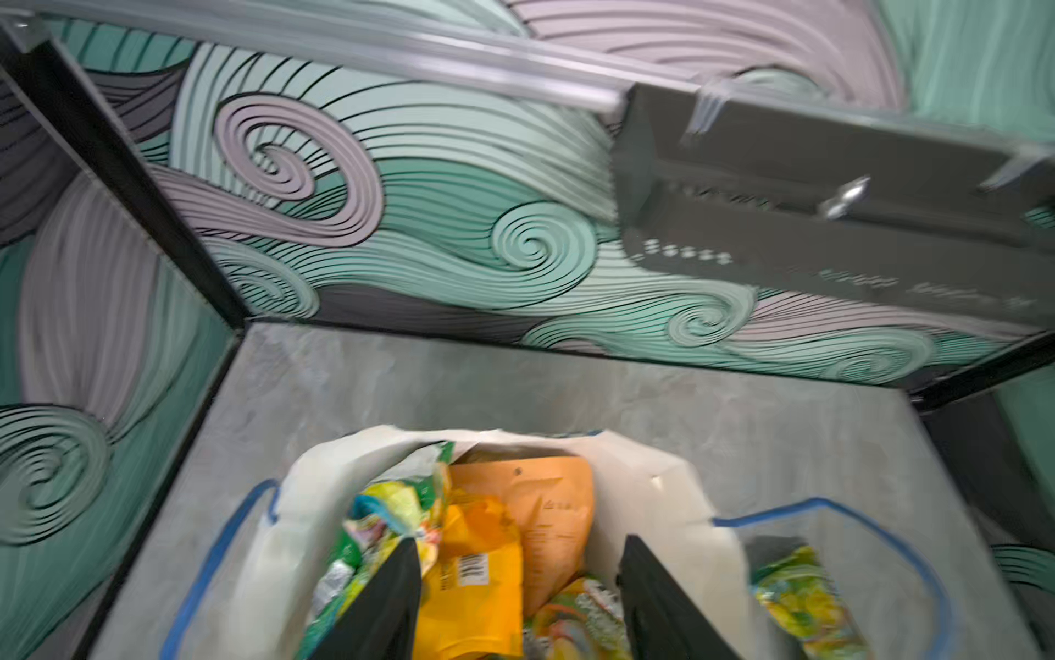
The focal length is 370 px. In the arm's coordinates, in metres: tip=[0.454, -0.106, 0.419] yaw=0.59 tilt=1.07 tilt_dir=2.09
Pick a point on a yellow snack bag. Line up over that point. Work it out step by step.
Yellow snack bag: pixel (470, 615)
Going straight down, the gripper lands at: (476, 591)
Error right in the picture ~ -0.003 m
Error up in the picture ~ -0.014 m
Picture right, in the arm's axes = (cos(yaw), sin(yaw)) = (cos(0.59), sin(0.59)) = (0.831, 0.556)
Picture up, in the arm's axes = (-sin(yaw), cos(yaw)) = (-0.556, 0.831)
Move = error right * picture right + error up * picture up = -0.003 * (0.831, 0.556) + (-0.014) * (-0.556, 0.831) = (0.005, -0.013) m
Goal = tip + move = (0.454, -0.106) + (0.005, -0.013) = (0.459, -0.119) m
Length of the move = sqrt(0.005**2 + (-0.013)**2) = 0.014 m
Already lined up (within 0.02 m)? 0.014 < 0.02, so yes
